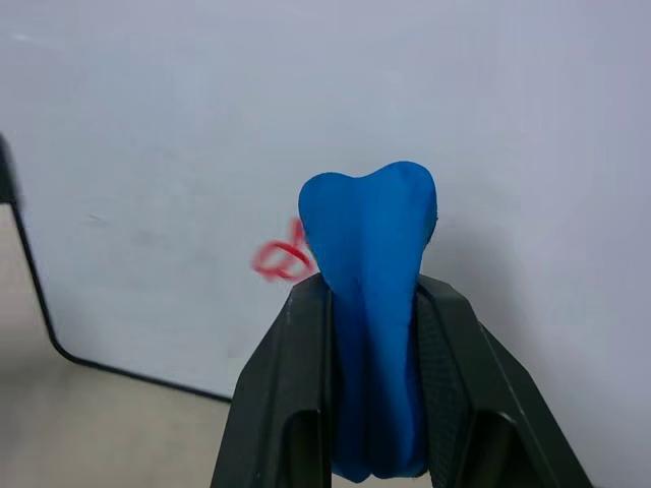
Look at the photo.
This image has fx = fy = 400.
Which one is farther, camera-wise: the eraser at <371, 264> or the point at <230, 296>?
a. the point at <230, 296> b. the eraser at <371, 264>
a. the point at <230, 296>
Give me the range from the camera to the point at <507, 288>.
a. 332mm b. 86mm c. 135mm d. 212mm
c. 135mm
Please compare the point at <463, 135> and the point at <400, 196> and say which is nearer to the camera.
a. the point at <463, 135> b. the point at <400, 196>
b. the point at <400, 196>
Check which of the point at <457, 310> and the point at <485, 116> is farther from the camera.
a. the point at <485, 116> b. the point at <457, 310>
a. the point at <485, 116>
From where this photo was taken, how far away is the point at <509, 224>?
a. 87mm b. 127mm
b. 127mm
